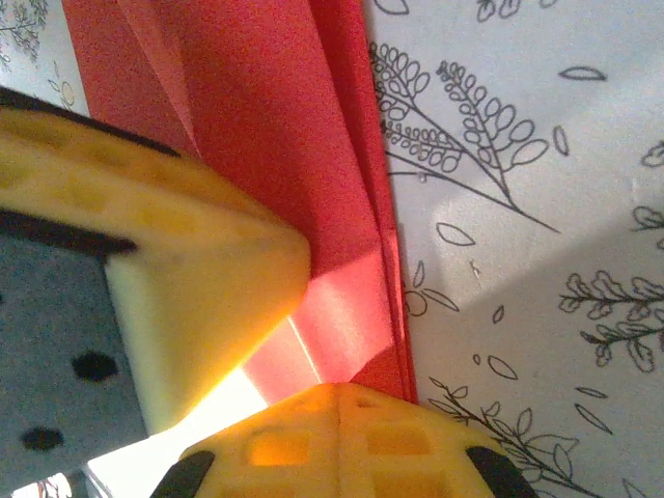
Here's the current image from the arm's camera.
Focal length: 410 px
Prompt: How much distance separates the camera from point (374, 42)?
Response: 6.4cm.

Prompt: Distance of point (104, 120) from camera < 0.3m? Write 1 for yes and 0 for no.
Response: 1

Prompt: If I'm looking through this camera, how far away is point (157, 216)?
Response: 6.6cm.

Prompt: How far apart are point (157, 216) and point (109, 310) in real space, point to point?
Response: 1.9cm.

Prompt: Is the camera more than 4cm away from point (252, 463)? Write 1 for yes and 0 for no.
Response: 1

